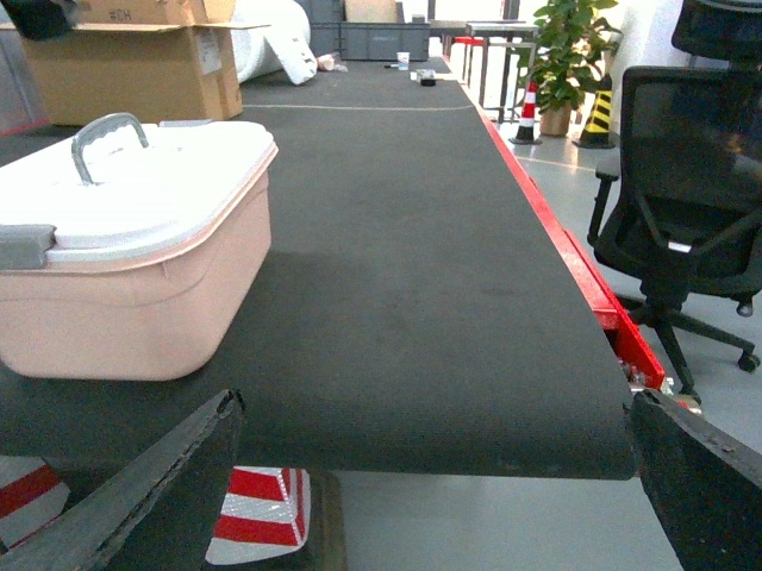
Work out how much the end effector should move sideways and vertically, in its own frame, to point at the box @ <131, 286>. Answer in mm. left: 200 millimeters, then down: 98 millimeters
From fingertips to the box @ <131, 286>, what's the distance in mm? 321 millimeters
